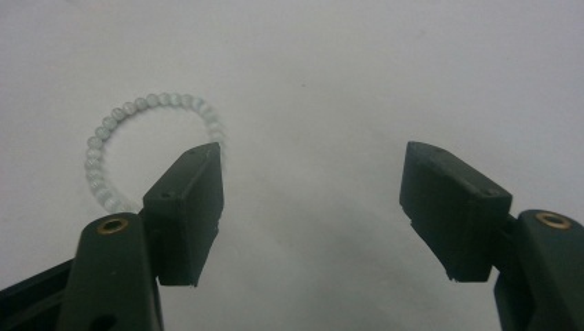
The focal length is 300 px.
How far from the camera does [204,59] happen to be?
6.42 inches

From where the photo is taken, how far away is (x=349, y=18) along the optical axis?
0.183 m

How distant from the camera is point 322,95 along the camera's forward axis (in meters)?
0.156

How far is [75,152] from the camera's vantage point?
0.444 ft

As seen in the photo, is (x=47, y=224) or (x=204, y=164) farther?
(x=47, y=224)

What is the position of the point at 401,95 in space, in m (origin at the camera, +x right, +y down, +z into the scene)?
(0.058, -0.037, 0.158)

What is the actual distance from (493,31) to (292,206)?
0.556ft

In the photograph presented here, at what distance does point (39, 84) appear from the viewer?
0.496 ft

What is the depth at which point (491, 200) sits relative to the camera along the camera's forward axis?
69mm

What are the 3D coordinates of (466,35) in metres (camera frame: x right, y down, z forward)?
(0.106, -0.079, 0.181)

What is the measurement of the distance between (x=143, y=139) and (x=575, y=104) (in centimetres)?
22.5

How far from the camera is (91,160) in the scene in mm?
132

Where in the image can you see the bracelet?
[138, 138]

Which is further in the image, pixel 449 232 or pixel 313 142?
pixel 313 142

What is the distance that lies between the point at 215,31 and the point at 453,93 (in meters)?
0.138

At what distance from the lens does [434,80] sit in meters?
0.163

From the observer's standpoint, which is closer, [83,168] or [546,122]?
[83,168]

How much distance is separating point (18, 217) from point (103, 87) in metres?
0.070
